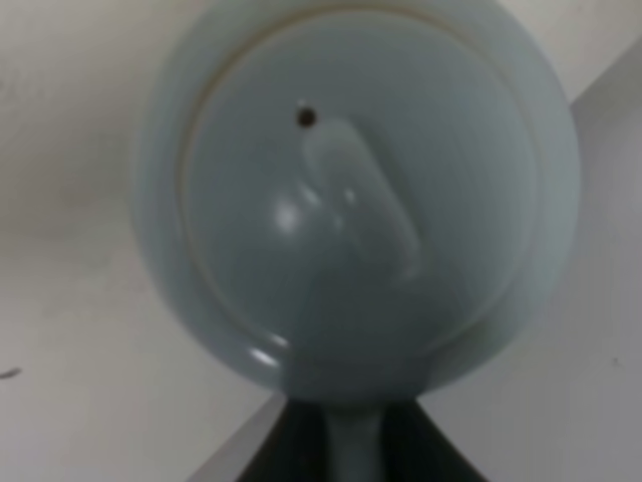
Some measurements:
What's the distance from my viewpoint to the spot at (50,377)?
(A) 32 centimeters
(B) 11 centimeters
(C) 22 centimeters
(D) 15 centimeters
(A)
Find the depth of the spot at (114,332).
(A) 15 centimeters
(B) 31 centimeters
(B)
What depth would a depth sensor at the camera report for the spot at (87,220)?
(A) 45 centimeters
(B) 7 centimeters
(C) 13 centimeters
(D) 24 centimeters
(D)
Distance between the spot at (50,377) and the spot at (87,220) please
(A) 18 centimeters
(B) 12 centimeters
(B)
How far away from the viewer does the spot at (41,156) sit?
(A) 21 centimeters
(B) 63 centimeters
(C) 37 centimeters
(A)
